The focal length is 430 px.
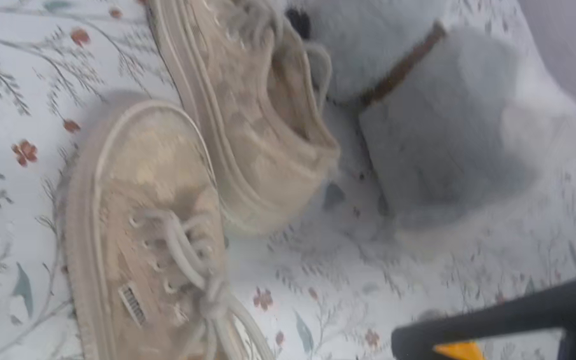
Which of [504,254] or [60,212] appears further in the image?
[504,254]

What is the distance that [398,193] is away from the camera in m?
0.41

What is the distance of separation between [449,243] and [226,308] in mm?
219

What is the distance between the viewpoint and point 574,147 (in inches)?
15.39

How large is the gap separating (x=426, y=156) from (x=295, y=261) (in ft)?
0.42

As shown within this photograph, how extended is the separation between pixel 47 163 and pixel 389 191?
11.44 inches

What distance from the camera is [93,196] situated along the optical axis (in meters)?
0.22

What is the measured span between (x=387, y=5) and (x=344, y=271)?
0.20 meters

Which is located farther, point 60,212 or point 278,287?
point 278,287

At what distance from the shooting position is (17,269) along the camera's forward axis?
216 mm

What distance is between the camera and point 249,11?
31.7 centimetres

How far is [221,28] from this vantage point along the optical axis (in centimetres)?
31.6

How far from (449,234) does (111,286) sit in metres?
0.26

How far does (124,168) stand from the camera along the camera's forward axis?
0.24m

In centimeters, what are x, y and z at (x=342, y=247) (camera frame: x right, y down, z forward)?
(4.0, 5.3, 37.9)

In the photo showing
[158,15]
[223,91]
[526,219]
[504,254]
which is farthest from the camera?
[526,219]

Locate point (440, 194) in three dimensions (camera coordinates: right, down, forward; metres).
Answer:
(0.109, 0.013, 0.383)

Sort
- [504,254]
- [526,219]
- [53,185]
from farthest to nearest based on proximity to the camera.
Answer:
1. [526,219]
2. [504,254]
3. [53,185]

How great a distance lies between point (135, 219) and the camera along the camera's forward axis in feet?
0.72

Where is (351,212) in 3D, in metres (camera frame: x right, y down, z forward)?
(0.048, 0.028, 0.400)

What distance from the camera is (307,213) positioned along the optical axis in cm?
36.9

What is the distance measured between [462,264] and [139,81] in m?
0.34

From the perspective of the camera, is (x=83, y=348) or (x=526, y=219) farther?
(x=526, y=219)
